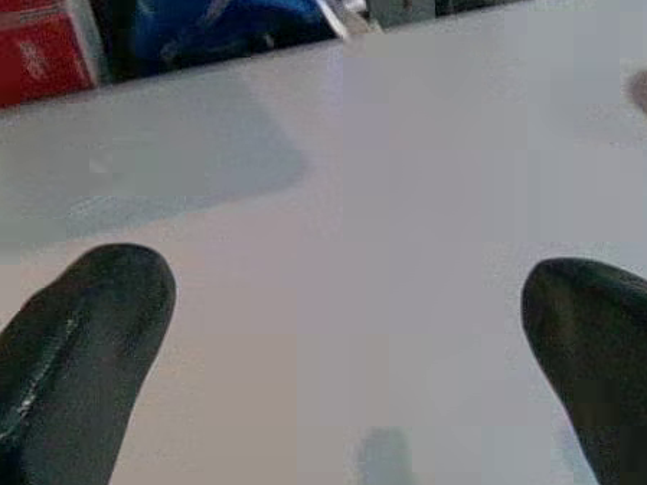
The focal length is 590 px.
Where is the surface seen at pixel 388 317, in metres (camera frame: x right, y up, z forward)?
(0.032, -0.037, 0.292)

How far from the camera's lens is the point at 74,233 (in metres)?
0.408

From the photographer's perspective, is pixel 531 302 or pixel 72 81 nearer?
pixel 531 302

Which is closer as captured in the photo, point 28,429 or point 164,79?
point 28,429

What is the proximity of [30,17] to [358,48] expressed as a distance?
39.9 centimetres

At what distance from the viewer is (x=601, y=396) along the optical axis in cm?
8.5

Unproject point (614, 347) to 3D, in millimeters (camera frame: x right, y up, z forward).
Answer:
(39, -14, 80)

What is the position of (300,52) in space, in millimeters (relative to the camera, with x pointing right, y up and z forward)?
(-30, 246, 748)

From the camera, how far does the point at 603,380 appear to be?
0.276 ft

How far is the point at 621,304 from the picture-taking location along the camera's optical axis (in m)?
0.079

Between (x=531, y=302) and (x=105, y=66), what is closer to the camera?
(x=531, y=302)

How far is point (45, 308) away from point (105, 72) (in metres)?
0.832

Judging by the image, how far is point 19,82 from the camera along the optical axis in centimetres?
70.4

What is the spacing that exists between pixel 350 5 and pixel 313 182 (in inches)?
21.75

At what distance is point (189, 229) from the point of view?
392mm

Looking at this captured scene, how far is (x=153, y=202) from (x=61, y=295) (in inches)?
14.61

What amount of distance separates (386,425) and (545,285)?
0.153 m

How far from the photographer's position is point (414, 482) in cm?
21.5

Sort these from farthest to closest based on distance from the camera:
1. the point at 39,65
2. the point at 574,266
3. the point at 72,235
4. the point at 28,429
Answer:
the point at 39,65 → the point at 72,235 → the point at 574,266 → the point at 28,429

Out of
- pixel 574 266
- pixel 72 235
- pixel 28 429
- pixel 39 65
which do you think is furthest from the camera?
pixel 39 65

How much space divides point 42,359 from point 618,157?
414 millimetres

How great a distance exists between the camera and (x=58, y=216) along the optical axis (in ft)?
1.422

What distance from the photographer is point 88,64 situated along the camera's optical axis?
0.729 metres
